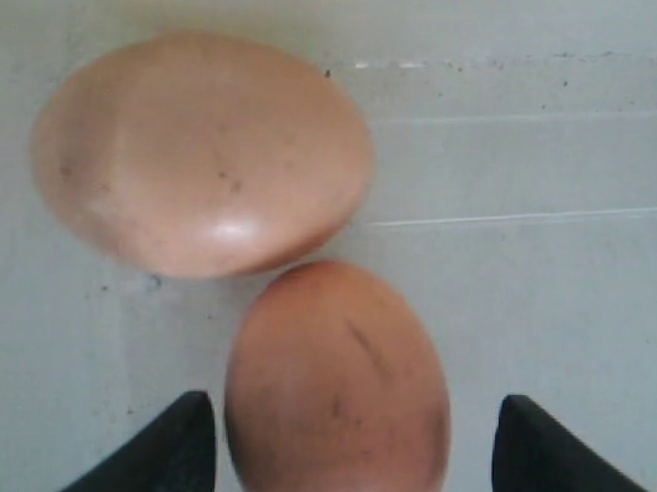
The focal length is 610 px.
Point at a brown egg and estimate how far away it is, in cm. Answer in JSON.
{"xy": [337, 404], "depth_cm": 10.6}
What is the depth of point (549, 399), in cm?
16.2
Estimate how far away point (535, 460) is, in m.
0.097
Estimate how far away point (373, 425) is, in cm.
10.6
